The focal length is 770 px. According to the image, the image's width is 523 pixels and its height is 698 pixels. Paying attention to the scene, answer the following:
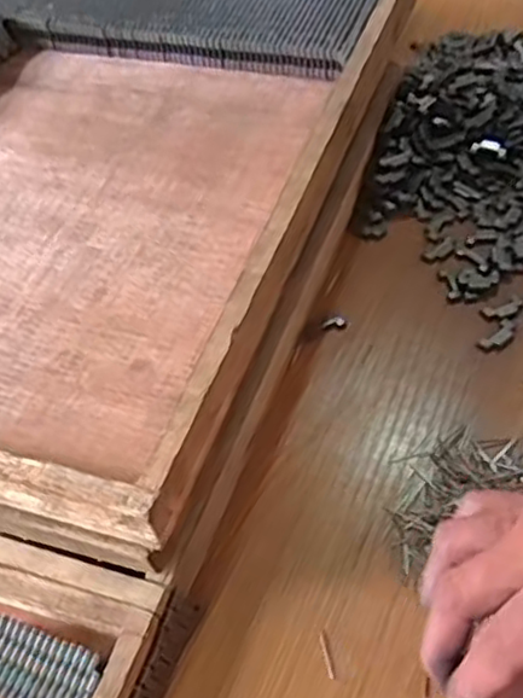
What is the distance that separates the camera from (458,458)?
36.3cm

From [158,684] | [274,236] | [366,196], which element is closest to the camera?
[158,684]

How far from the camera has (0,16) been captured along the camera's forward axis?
510 mm

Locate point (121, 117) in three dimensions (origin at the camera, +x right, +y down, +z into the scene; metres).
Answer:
(-0.080, -0.130, 0.461)

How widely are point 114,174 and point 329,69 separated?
137 mm

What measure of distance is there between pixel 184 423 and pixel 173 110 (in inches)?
9.23

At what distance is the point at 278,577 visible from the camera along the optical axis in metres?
0.338

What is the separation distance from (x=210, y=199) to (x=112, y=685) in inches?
9.41

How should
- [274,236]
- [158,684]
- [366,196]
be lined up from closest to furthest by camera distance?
[158,684], [274,236], [366,196]

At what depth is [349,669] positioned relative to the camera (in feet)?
1.002

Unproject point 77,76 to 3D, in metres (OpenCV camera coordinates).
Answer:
(-0.112, -0.163, 0.495)

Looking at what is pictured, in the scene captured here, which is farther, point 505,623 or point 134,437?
point 134,437

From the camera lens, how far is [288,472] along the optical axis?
373mm

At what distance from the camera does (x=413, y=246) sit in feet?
1.514

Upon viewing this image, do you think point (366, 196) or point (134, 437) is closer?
point (134, 437)

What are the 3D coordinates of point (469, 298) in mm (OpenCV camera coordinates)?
(116, -26, 432)

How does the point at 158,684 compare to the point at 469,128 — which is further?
the point at 469,128

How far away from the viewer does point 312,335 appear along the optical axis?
0.424m

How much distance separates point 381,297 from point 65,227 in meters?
0.173

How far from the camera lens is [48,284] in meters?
0.380

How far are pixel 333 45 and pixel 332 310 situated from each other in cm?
14.8

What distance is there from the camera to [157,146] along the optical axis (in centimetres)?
43.7

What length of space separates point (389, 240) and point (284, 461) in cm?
16.4
